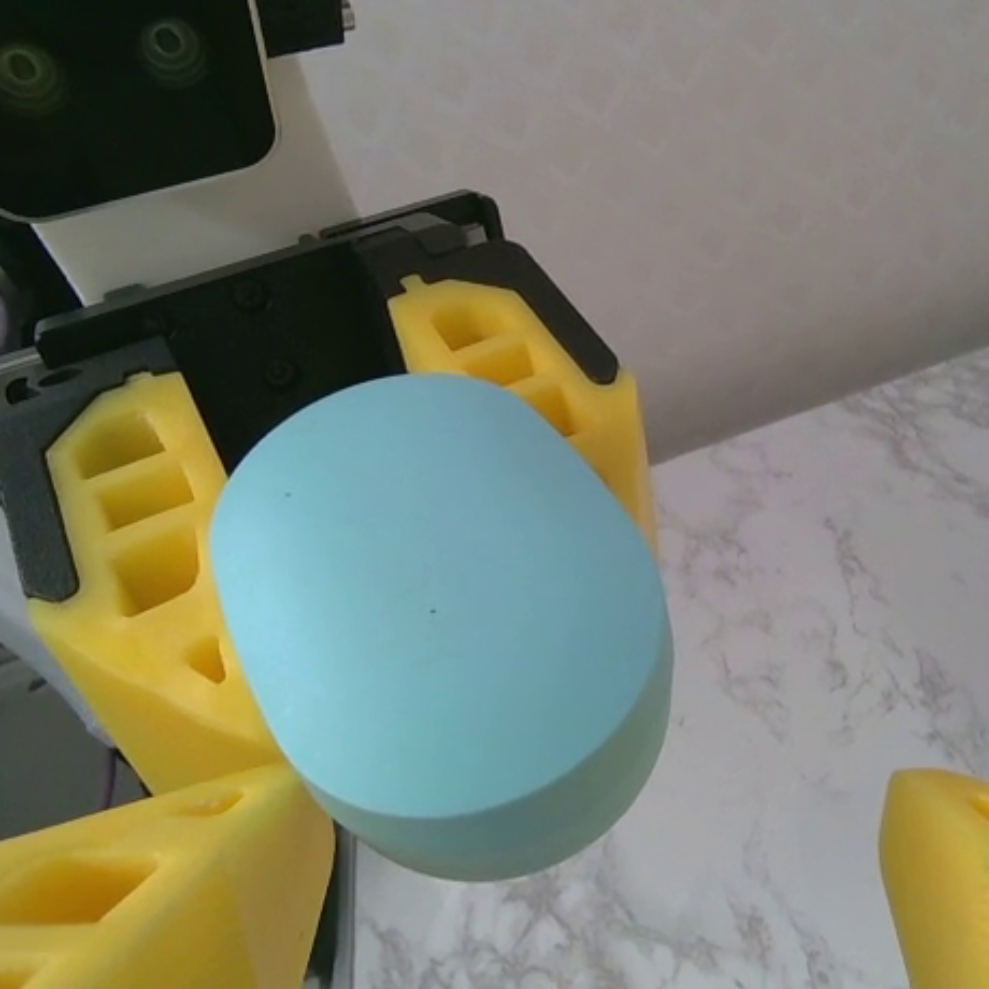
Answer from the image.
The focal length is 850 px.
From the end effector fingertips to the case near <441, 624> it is 3.2 centimetres.
